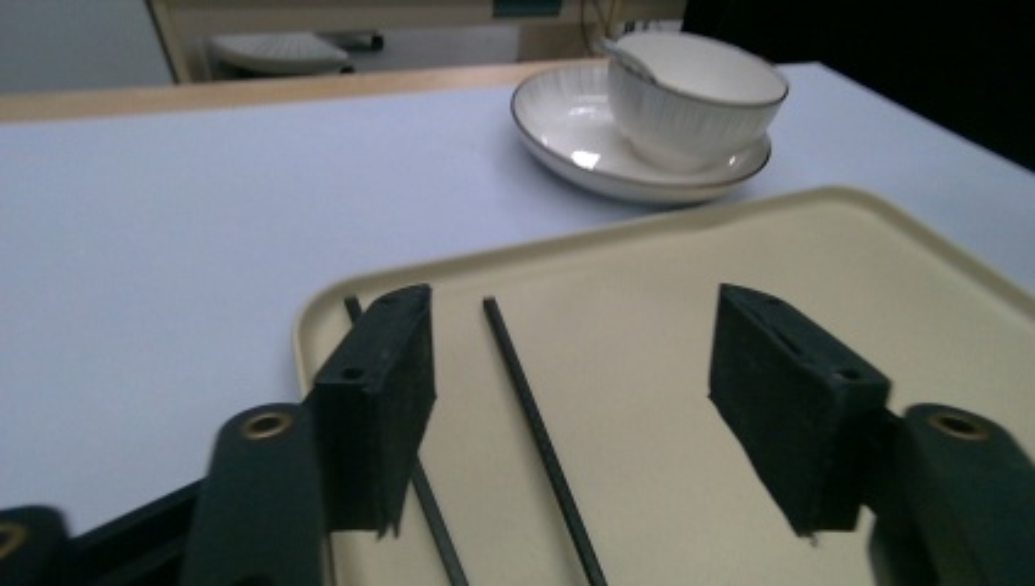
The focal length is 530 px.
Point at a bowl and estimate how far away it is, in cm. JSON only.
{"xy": [692, 115], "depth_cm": 30.6}
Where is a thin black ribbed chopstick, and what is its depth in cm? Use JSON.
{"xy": [538, 426], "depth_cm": 20.9}
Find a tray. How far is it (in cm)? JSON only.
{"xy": [606, 291], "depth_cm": 27.5}
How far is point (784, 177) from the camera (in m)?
0.391
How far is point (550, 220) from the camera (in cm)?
32.0
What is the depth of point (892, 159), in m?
0.432
